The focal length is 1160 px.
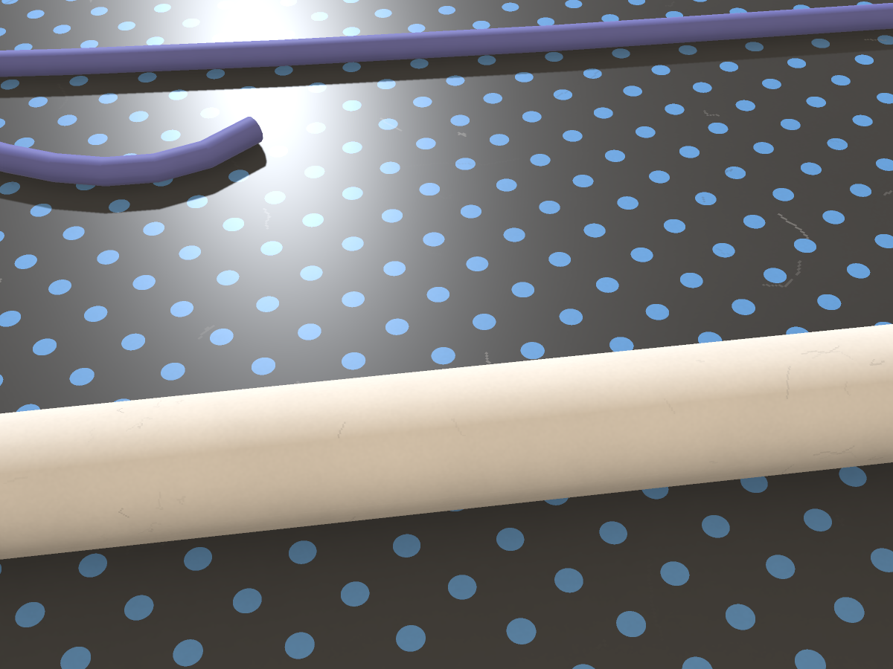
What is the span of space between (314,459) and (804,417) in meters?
0.08

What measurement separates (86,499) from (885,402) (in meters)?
0.13

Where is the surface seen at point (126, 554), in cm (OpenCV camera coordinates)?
(-5.6, 3.9, 20.4)

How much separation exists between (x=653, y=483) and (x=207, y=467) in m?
0.07

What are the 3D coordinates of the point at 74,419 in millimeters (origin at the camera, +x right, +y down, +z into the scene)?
(-62, 14, 193)

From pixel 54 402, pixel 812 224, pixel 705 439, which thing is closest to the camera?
pixel 705 439

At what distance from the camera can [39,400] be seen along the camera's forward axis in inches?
9.06

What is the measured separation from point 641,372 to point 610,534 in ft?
0.10

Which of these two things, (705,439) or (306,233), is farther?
(306,233)

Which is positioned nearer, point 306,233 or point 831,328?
point 831,328

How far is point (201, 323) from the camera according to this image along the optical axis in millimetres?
244

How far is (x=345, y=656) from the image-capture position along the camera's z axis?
0.19 metres

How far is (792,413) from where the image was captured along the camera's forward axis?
19.5 centimetres

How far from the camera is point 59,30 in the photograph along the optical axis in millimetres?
329

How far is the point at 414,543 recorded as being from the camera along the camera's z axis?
20.4 cm

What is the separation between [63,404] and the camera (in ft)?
0.75

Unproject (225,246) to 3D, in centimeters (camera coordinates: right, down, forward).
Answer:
(-5.0, -2.0, 26.2)

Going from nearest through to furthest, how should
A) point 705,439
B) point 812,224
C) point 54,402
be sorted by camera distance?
point 705,439 → point 54,402 → point 812,224

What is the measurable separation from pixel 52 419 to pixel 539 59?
0.17 meters

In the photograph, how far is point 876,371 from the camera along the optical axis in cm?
19.8

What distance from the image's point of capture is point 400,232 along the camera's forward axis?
10.40 inches

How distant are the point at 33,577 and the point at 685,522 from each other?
0.374 feet
